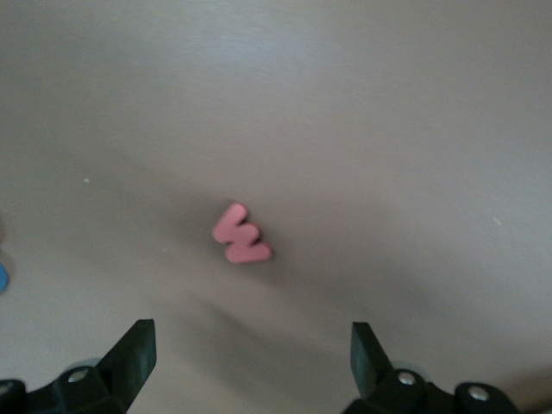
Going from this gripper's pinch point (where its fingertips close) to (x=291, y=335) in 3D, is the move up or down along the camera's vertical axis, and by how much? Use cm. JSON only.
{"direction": "down", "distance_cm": 2.1}

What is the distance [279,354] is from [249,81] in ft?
0.55

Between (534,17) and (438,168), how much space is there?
0.286 feet

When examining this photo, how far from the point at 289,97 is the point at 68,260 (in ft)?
0.56

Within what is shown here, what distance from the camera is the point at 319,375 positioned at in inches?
8.54

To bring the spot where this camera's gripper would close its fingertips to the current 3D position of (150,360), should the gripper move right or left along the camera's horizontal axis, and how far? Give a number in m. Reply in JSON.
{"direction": "left", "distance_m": 0.045}

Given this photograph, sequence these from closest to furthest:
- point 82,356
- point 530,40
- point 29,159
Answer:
1. point 530,40
2. point 29,159
3. point 82,356

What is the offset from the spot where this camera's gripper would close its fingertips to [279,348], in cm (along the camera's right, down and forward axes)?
(1.1, 3.1, 5.1)

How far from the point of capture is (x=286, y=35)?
0.18m

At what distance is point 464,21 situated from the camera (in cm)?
17.2

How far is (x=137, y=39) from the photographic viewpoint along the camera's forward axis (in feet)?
0.60

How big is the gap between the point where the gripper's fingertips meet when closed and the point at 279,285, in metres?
0.04

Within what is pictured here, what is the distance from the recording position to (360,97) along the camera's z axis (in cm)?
18.2

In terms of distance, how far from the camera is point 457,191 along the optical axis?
18.9 cm

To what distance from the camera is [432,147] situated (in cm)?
18.5

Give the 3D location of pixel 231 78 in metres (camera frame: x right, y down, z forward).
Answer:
(-0.026, -0.071, 0.184)

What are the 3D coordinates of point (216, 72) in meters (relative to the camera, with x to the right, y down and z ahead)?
(-0.034, -0.075, 0.183)

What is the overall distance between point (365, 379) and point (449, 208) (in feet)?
0.37

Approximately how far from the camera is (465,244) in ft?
0.64

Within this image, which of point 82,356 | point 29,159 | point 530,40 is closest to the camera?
point 530,40

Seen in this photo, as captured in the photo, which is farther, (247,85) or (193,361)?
(193,361)

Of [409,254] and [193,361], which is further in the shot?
[193,361]

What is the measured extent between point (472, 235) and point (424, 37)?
11.4cm

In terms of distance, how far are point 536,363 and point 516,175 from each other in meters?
0.12

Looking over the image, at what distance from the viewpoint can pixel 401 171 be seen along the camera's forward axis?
188 millimetres

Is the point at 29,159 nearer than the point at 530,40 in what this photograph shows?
No

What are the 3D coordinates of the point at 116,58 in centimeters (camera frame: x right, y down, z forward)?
(-9.1, -8.4, 18.5)
